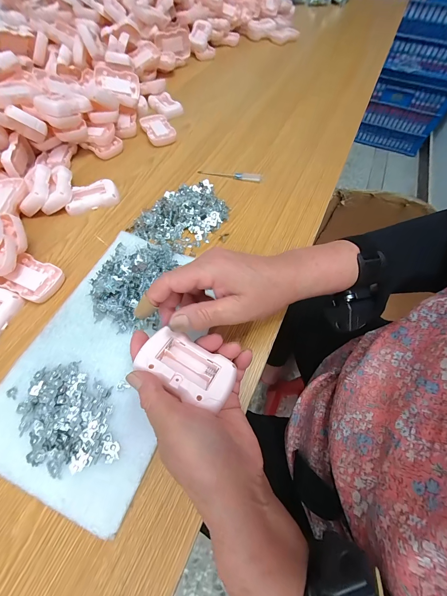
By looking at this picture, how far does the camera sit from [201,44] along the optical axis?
0.706 metres

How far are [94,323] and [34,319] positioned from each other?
0.084 m

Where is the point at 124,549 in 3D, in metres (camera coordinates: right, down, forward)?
(-0.088, 0.224, 0.224)

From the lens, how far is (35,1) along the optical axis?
0.588 m

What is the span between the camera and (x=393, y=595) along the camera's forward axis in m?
0.172

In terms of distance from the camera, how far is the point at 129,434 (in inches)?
10.16

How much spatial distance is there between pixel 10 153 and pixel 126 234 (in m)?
0.242

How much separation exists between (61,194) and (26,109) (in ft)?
0.582

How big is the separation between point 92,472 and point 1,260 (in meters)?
0.275

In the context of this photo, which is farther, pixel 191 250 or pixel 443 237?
pixel 191 250

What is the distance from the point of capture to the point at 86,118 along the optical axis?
479 millimetres

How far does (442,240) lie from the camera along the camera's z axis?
0.280 metres

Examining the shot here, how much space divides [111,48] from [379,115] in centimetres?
171.6

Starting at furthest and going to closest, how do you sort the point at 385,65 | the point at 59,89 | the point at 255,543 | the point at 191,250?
the point at 385,65 > the point at 59,89 > the point at 191,250 > the point at 255,543

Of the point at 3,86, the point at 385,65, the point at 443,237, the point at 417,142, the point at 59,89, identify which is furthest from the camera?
the point at 417,142

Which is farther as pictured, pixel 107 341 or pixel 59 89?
pixel 59 89

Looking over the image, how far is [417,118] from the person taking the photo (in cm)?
158.0

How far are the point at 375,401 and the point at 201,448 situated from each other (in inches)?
7.76

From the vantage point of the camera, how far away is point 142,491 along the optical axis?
0.798 ft

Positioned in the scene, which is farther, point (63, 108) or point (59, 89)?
point (59, 89)

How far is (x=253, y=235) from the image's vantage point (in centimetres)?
41.0

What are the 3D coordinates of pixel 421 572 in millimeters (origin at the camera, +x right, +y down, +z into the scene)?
(126, 175, 160)

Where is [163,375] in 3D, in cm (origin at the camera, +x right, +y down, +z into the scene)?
(-4.9, 6.4, 20.9)
